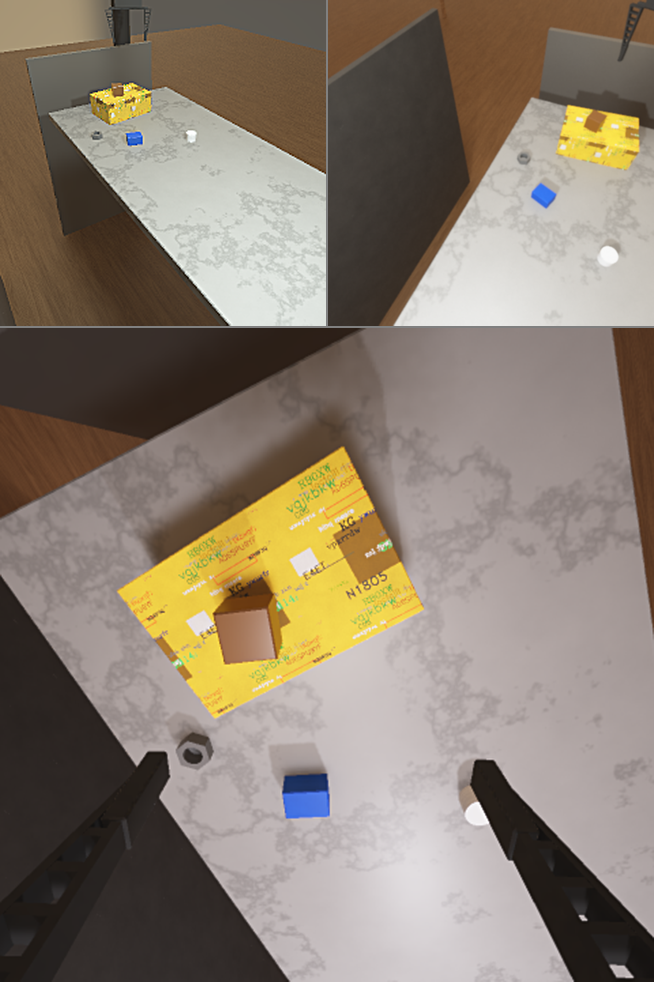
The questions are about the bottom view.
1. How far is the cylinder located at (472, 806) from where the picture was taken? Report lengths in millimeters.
Looks like 445 mm.
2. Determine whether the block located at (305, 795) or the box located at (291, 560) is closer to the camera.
Closer: the box
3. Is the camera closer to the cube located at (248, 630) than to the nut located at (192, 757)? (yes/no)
yes
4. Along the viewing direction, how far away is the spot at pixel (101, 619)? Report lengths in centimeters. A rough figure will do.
Somewhere near 39 cm.
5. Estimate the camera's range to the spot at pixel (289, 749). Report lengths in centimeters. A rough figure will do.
The depth is 45 cm.
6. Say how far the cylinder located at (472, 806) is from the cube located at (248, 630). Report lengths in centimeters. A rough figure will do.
Estimated: 32 cm.
